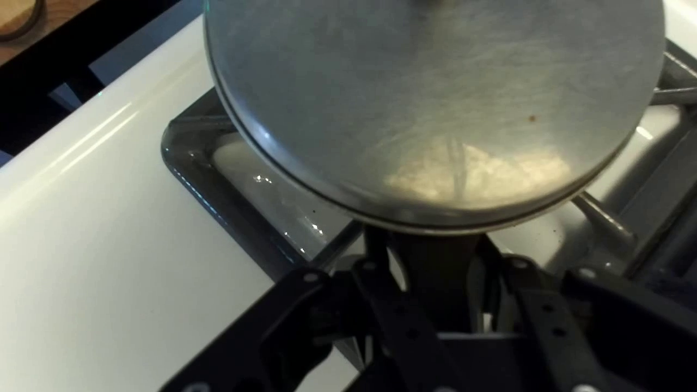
In this image, the depth of the point at [495, 156] is roughly four inches.
Of the point at [525, 263] and the point at [392, 327], the one with the larger depth is the point at [525, 263].
The nearer to the camera, of the point at [235, 271] and the point at [533, 65], is the point at [533, 65].
Along the optical axis, the point at [220, 72] is offset behind the point at [381, 339] by one inch.
Straight-line distance, the point at [220, 72] to the point at [381, 339]: three inches.
The vector from the point at [495, 156] to the point at [533, 65] has a length of one inch.
The 3D distance between the point at [392, 327] and the point at [525, 263] comes to two inches.
